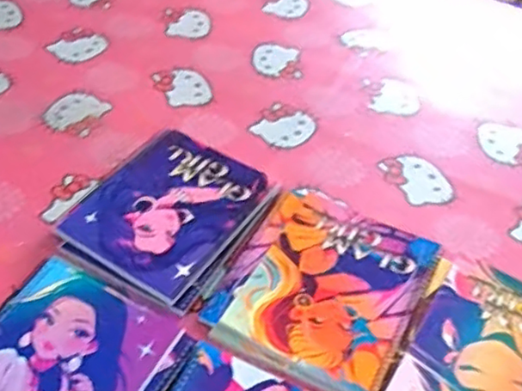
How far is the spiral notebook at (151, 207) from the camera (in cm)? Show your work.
Endpoints: (219, 151), (108, 268)
True size ~ 16.9 cm
Apparent size = sqrt((219 - 108)**2 + (268 - 151)**2) = 161 px
Focal length ~ 610 px
Distance from the camera = focal length * true size / apparent size = 610 * 16.9 / 161 = 64.0 cm
